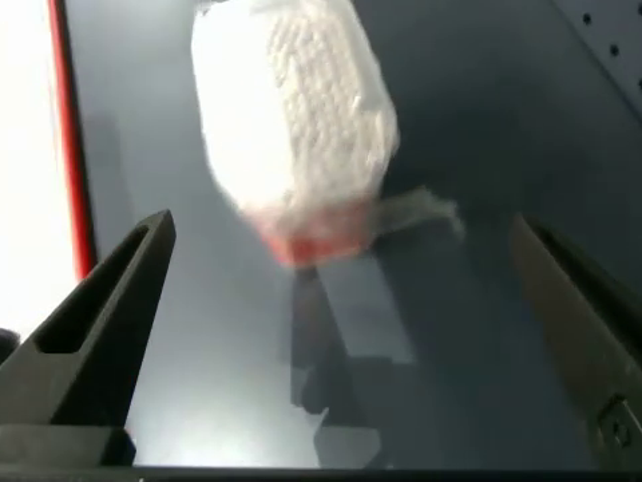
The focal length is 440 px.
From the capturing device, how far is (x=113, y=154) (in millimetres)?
241

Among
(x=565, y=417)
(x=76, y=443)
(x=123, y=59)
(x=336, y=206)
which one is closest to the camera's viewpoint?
(x=76, y=443)

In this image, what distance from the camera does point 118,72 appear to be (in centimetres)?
26.1

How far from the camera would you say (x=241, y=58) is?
15.4 centimetres

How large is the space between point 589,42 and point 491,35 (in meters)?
0.050

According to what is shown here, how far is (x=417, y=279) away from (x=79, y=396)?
15.6 cm

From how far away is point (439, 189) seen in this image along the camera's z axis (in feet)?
0.721

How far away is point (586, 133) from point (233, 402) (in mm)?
215

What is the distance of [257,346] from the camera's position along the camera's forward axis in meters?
0.199

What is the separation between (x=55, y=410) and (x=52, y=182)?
21.8 cm

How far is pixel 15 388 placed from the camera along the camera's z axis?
0.070 metres

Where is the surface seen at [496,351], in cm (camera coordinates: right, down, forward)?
(7.5, 4.7, 19.1)

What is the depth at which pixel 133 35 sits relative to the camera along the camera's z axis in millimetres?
271

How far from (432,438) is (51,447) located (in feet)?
0.507

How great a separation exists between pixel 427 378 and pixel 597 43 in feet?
0.647

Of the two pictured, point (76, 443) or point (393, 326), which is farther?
point (393, 326)

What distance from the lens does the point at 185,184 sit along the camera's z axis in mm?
230

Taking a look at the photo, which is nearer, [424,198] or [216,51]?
[216,51]

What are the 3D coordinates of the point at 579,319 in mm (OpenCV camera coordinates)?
(54, 16, 93)

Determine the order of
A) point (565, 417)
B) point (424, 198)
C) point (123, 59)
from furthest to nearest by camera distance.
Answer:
point (123, 59), point (424, 198), point (565, 417)

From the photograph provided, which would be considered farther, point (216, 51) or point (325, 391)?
point (325, 391)

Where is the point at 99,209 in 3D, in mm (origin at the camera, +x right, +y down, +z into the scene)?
(-117, -17, 230)

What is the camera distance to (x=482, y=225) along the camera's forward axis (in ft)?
0.693
